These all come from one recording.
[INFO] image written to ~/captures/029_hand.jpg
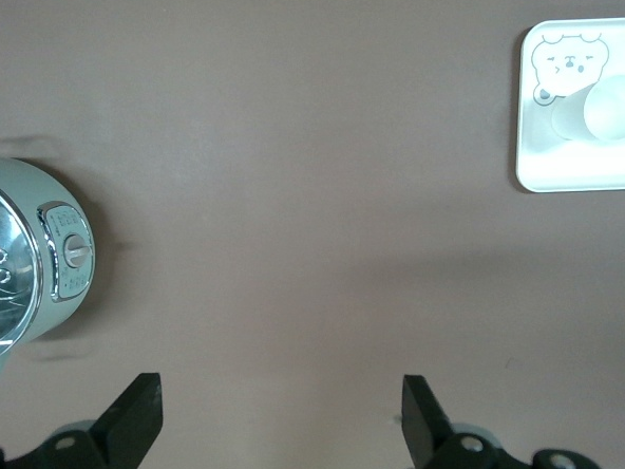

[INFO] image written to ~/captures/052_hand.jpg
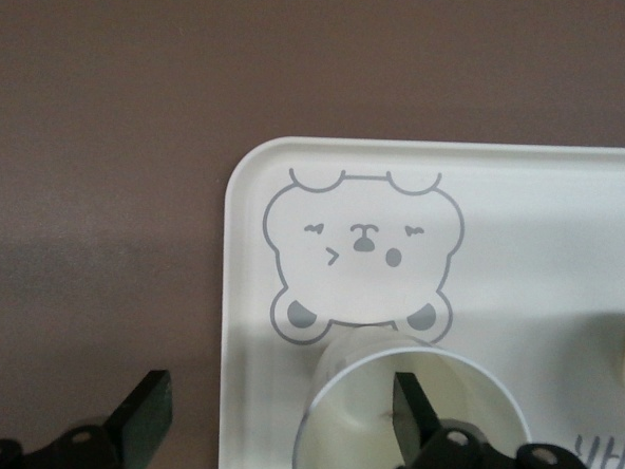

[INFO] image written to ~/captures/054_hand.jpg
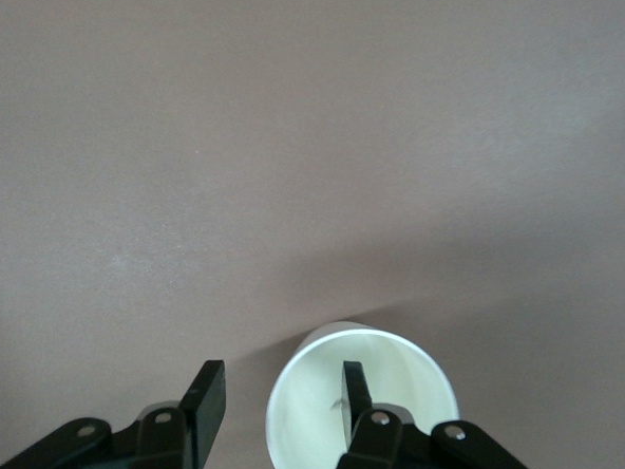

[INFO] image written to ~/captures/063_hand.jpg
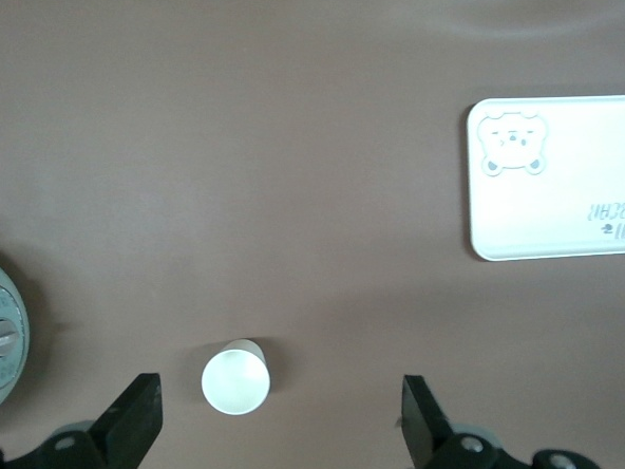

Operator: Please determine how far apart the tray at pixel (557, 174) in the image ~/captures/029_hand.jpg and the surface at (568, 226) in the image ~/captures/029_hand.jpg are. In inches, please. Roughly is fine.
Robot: 3 inches.
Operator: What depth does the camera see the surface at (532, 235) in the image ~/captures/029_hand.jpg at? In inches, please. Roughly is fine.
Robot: 23 inches.
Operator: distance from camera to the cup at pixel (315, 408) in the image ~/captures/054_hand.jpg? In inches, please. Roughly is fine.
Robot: 9 inches.
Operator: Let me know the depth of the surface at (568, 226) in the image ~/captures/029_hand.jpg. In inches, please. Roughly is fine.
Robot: 23 inches.
